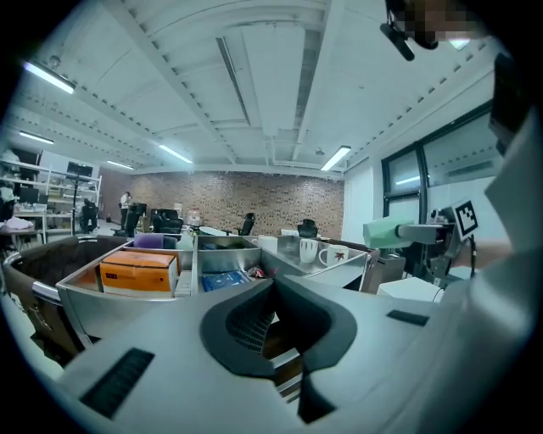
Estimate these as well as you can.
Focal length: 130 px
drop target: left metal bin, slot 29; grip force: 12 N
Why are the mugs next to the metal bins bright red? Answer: The mugs aren't red; they are white with dark markings.
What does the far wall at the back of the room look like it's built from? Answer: The far wall appears to be made of brick.
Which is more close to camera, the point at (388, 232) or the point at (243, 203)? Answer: the point at (388, 232)
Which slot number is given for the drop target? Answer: The drop target is slot 29 in the left metal bin.
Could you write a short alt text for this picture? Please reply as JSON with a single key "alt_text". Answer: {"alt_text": "Fisheye view over a gripper toward metal bins, white mugs and a large workspace with a patterned brick wall"}
